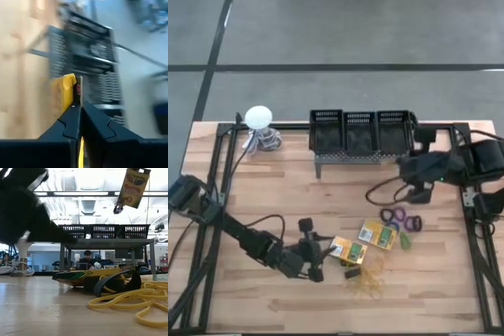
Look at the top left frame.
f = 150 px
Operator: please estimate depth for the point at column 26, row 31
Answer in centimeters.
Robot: Roughly 47.2 cm from the viewpoint.
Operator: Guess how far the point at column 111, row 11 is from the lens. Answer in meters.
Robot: I'd say 2.634 m.
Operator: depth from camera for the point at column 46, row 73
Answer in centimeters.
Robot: Maybe 48.1 cm.
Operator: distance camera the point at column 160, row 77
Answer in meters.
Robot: Somewhere near 3.053 m.
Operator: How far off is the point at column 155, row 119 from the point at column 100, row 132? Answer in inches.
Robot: They're about 111.5 in apart.
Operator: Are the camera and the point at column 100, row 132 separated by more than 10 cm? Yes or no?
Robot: no
